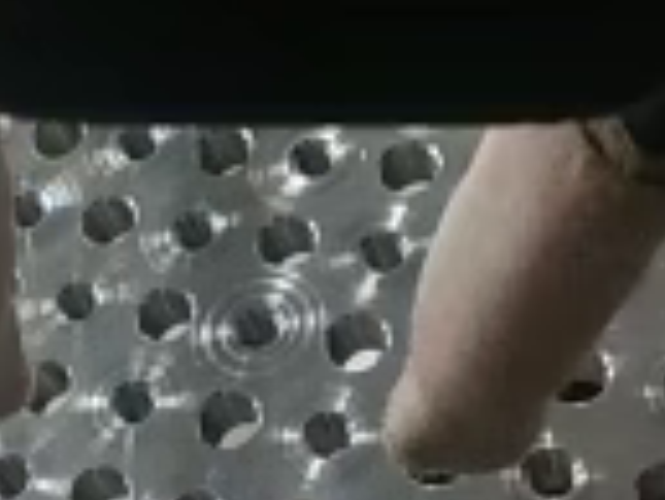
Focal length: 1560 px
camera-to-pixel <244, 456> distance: 8 in.
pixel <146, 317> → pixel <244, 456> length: 1 in.
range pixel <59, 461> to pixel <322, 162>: 2 in.
